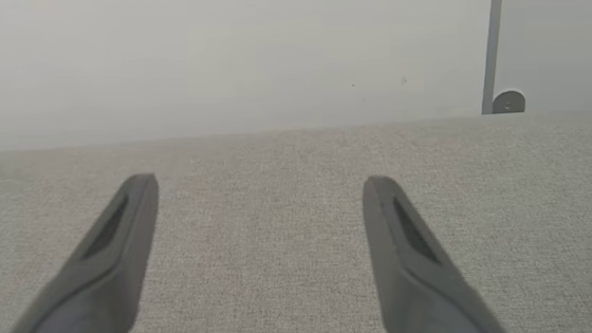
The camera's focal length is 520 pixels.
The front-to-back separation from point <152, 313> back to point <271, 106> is thirty-nine centimetres.
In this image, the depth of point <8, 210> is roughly forty-one centimetres.
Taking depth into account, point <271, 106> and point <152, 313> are forty-three centimetres apart.
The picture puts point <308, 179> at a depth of forty-two centimetres.
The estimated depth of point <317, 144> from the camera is forty-six centimetres.
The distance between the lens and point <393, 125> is forty-nine centimetres.
